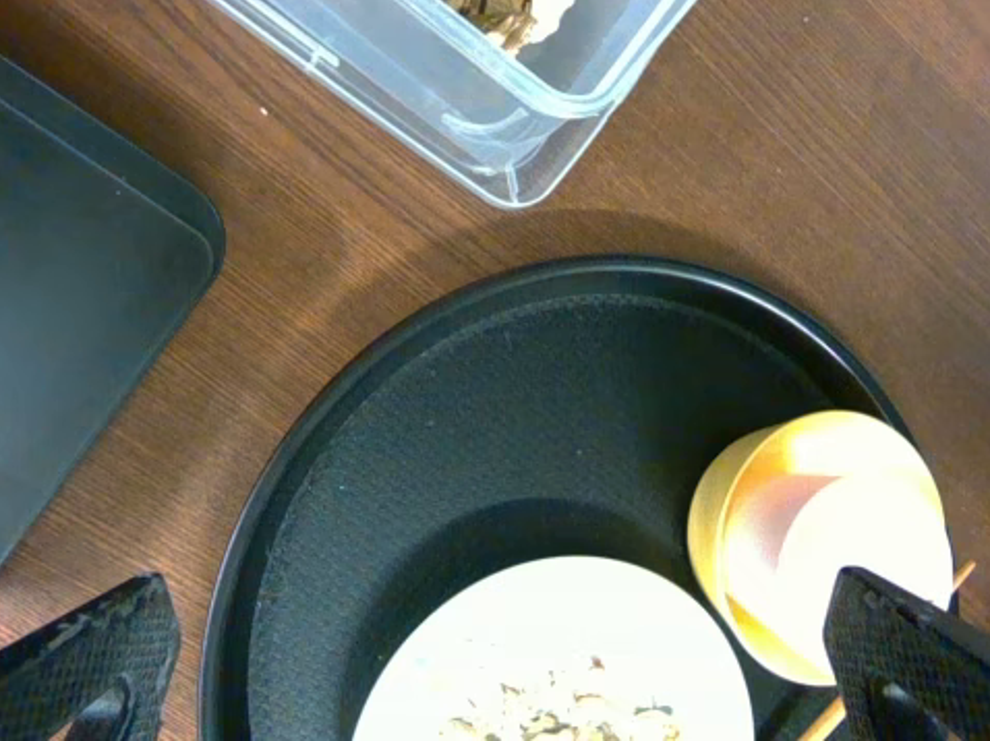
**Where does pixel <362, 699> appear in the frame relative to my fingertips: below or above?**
below

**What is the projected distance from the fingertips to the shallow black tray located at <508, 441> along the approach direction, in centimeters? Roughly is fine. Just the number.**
19

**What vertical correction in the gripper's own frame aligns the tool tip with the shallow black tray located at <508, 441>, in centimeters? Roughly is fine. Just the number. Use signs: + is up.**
-9

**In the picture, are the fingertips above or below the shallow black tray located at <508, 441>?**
below

